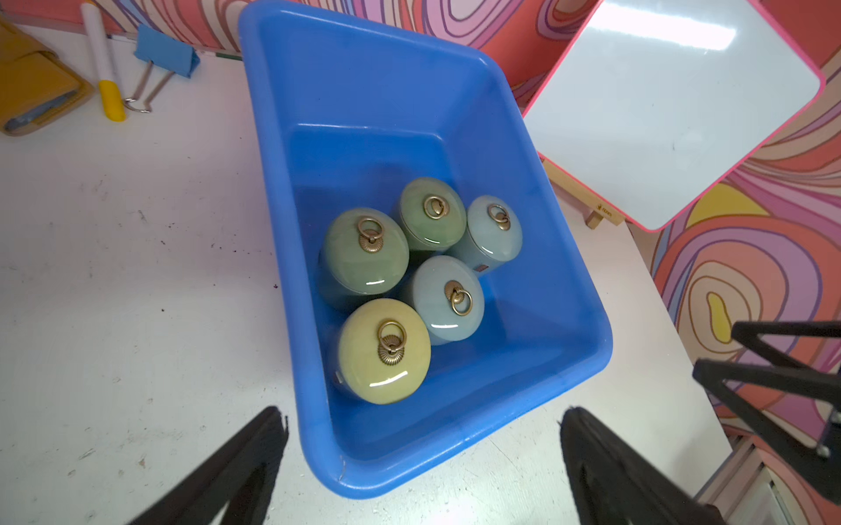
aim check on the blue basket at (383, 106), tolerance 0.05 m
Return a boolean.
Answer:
False
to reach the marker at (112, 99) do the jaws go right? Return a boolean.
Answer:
False
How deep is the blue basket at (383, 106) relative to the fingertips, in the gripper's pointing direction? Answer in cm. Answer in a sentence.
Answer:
Depth-wise, along the approach, the blue basket at (383, 106) lies in front of the fingers by 38.1 cm.
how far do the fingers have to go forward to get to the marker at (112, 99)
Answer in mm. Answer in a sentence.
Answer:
Moving straight along its axis, the tool tip reaches the level of the marker at (112, 99) after 263 mm.
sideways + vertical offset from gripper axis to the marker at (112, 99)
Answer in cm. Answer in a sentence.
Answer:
The alignment correction needed for the marker at (112, 99) in the end effector's frame is 30.6 cm to the left and 8.8 cm up.
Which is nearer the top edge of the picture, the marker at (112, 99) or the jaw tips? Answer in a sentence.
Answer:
The marker at (112, 99) is closer to the top edge than the jaw tips.
